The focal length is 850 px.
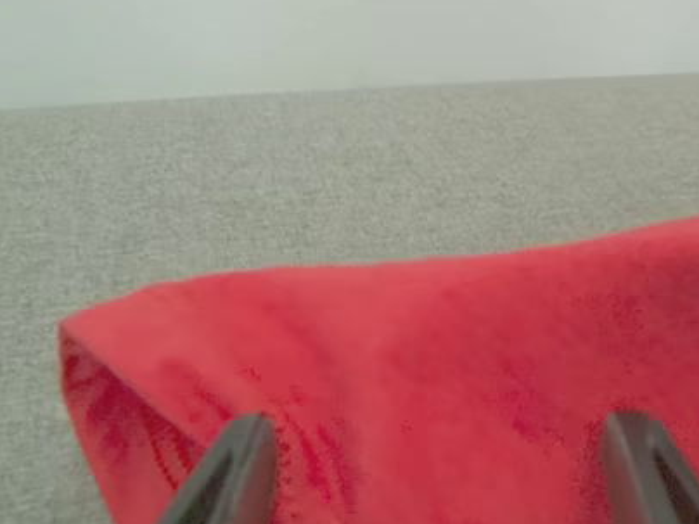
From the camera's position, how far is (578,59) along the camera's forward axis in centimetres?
52.2

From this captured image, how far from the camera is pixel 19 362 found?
19.3 centimetres

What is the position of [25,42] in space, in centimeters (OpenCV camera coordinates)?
(-16.5, -11.0, 47.4)

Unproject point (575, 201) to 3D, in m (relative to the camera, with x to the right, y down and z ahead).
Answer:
(0.069, -0.018, 0.260)

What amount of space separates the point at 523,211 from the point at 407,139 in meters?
0.062

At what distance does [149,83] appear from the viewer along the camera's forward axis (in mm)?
493

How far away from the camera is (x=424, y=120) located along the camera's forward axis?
314mm

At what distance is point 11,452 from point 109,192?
0.348 feet

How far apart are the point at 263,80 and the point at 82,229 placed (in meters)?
0.278

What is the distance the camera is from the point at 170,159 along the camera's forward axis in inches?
10.98

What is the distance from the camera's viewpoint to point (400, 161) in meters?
0.281

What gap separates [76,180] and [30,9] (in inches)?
9.28

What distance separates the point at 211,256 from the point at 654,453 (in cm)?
15.1

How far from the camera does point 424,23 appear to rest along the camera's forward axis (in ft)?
1.636

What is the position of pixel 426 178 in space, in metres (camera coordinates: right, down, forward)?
(0.024, -0.025, 0.272)

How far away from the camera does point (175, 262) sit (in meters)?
0.226

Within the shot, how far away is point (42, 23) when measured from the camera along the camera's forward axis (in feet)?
1.539
